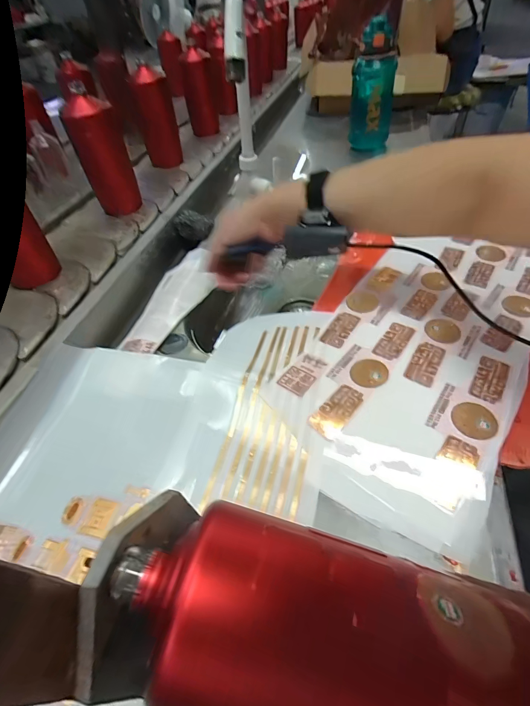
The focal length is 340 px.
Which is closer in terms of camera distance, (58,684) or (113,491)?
(58,684)

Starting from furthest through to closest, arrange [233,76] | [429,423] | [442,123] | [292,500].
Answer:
[442,123] → [233,76] → [429,423] → [292,500]

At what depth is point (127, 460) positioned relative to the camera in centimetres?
33.9

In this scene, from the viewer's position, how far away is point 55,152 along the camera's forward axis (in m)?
0.658

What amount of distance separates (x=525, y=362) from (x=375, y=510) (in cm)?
22.6

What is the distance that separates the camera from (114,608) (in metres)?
0.157

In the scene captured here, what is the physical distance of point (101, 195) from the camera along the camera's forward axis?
0.635m

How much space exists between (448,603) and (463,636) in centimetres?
1.2

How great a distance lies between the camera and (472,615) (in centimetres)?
14.6

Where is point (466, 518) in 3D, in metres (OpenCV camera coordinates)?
(0.159, 0.130, 0.266)

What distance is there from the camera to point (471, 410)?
320 mm

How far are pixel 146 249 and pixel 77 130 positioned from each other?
0.223 meters

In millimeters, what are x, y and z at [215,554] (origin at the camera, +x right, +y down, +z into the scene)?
(-23, 95, 159)

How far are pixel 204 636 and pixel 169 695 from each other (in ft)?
0.071

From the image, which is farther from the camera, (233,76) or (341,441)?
(233,76)

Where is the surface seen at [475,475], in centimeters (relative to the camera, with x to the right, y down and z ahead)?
(17.5, 10.2, 28.0)

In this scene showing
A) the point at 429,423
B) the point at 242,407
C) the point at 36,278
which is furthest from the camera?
the point at 36,278

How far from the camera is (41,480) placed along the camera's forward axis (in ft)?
1.096

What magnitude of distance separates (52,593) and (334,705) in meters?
0.120

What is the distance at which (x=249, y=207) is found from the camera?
0.417 metres

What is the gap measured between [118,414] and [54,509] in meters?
0.104

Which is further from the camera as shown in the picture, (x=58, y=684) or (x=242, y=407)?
(x=242, y=407)

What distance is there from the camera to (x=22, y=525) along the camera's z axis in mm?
307
